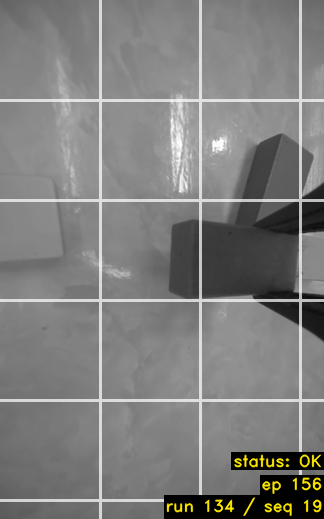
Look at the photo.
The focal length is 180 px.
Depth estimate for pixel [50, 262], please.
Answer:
about 82 mm
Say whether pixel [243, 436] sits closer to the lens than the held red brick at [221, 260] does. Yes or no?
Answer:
no
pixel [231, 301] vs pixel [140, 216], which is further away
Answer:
pixel [231, 301]
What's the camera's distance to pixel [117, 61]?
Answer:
about 80 mm
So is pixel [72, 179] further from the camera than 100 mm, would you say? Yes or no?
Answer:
no
